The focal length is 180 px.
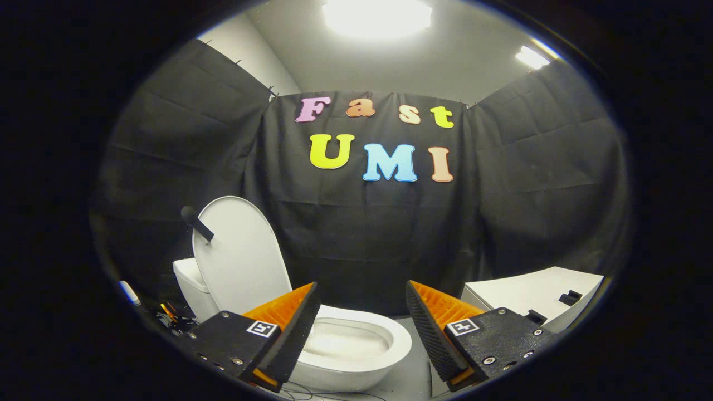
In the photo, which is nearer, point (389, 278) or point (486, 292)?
point (486, 292)

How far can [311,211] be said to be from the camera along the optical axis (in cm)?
112.5

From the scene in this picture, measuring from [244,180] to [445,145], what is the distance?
1480mm

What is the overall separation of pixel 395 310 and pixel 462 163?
131.2 centimetres

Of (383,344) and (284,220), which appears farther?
(284,220)

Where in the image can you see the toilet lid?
(237,250)

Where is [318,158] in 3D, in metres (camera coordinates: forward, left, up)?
(1.159, 0.304, 0.380)

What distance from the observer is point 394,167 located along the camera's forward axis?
116.3 centimetres

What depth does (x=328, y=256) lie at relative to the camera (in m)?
1.112

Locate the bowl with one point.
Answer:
(356, 345)

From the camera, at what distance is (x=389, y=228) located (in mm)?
1132

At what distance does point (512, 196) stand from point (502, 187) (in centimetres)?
10.8

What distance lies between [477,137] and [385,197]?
3.054 feet

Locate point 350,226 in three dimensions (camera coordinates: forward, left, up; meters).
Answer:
(1.129, 0.081, -0.133)

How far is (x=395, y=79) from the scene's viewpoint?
66.59 inches

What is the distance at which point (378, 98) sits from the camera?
48.04 inches

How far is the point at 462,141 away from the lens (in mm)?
1162

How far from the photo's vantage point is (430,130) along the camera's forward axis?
1.195 meters
